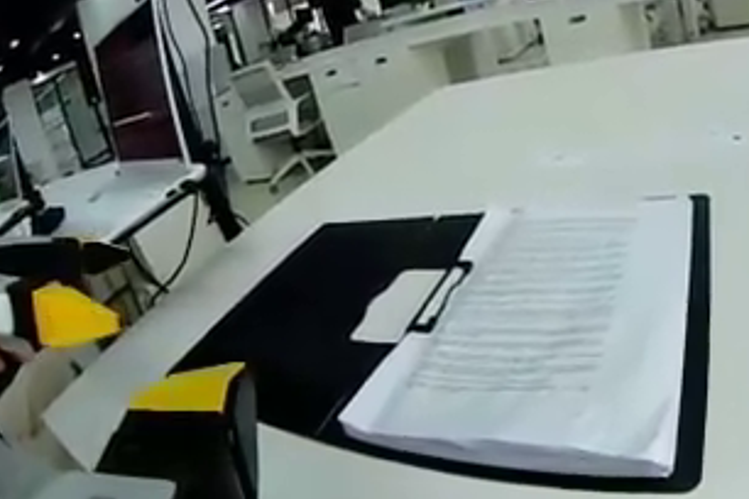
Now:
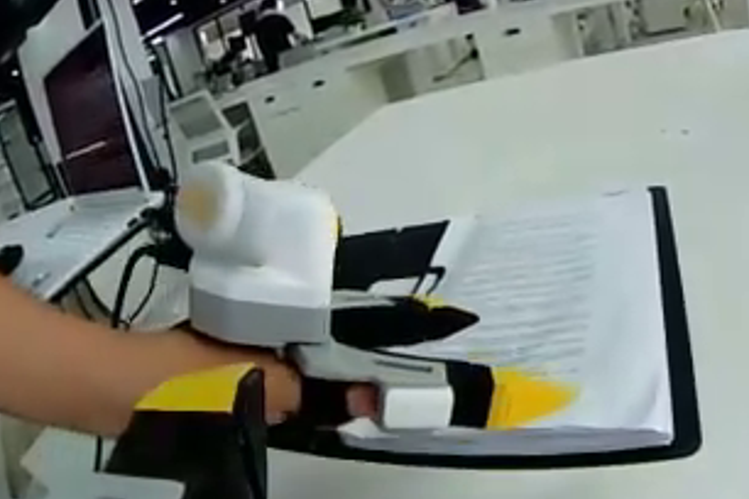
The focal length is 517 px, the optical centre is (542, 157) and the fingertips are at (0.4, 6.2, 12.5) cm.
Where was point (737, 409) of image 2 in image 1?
[744, 445]
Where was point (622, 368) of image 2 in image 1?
[633, 390]
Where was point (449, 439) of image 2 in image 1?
[453, 445]
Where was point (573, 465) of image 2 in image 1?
[571, 487]
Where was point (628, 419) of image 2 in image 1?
[630, 447]
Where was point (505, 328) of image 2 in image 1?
[520, 335]
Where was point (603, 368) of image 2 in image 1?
[613, 388]
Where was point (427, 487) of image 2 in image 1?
[427, 491]
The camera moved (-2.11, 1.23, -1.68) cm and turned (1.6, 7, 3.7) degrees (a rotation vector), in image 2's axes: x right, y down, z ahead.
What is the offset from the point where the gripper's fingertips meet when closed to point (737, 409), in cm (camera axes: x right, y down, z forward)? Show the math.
In image 1: (744, 445)
Lens distortion: too large to triangulate
Depth ~ 25.6 cm
Right of the camera ~ 11.2 cm
Down from the camera ~ 14.5 cm
Offset = (right, down, depth) - fingertips = (11.2, 14.5, 25.6) - (0.4, 6.2, 12.5) = (10.8, 8.3, 13.1) cm
If I closed now, would that point be between the fingertips? no
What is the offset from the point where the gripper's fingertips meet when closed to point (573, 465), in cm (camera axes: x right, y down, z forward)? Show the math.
In image 1: (571, 487)
Lens distortion: large, but it has little effect on this depth
Without the rotation = (571, 487) rotated by (-1.6, -7, -3.7) degrees = (530, 506)
Parallax in x = 530 - 573 = -43 px
Pixels from centre = 530 - 542 = -12 px
Depth = (focal length * move right - pixels from centre * move ahead) / parallax = (517 * (-2.11) - (-12) * (-1.68)) / (-43) = (-1090.87 - 20.16) / (-43) = -1111.03 / (-43) = 25.8 cm
Right of the camera ~ 1.8 cm
Down from the camera ~ 17.7 cm
Offset = (right, down, depth) - fingertips = (1.8, 17.7, 25.8) - (0.4, 6.2, 12.5) = (1.4, 11.5, 13.3) cm
If I closed now, would that point be between the fingertips? no
